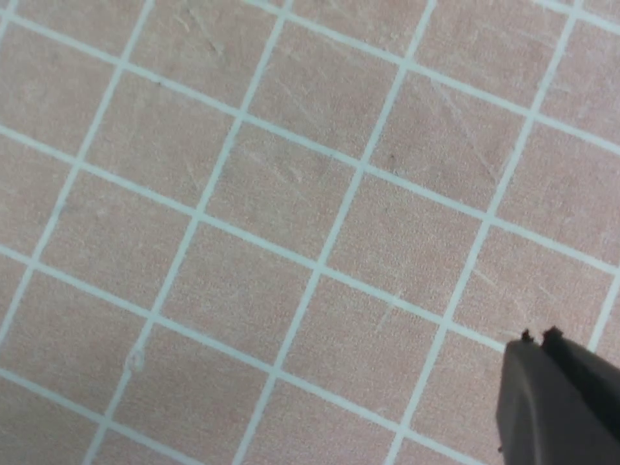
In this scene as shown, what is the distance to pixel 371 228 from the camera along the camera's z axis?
210 mm

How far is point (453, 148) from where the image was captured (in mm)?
211

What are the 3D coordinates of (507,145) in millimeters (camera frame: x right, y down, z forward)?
(70, -31, 210)

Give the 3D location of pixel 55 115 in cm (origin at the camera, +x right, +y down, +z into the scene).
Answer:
(-9.5, -4.4, 22.0)

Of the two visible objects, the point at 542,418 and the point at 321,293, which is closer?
the point at 542,418

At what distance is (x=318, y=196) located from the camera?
21.2 centimetres

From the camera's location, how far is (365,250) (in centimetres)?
20.9

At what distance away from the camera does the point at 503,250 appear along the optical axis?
0.677ft

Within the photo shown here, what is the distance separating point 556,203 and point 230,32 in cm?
13.3

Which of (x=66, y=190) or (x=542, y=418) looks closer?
(x=542, y=418)

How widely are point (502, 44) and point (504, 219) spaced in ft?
0.209

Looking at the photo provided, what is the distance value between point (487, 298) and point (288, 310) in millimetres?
70

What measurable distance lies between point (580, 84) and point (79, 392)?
0.210 metres

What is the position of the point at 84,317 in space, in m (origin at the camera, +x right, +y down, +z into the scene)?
(-0.082, 0.031, 0.212)

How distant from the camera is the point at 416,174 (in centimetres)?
21.1

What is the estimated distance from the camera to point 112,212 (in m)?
0.216

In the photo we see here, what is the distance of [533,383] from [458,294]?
11.4 centimetres

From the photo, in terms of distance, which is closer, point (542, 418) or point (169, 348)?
point (542, 418)

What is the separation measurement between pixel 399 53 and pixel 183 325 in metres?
0.126

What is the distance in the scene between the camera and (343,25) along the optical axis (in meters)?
0.218

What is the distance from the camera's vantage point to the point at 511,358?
0.102m
